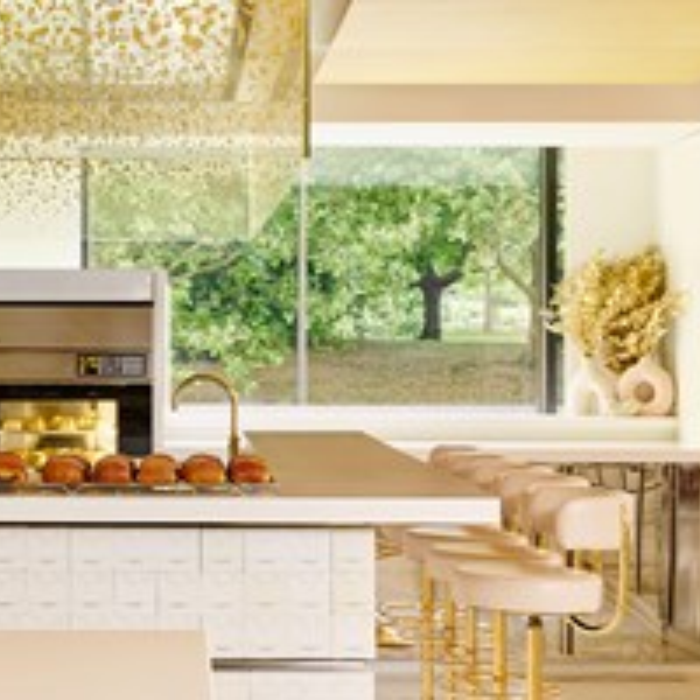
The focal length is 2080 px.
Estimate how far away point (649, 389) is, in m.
8.766
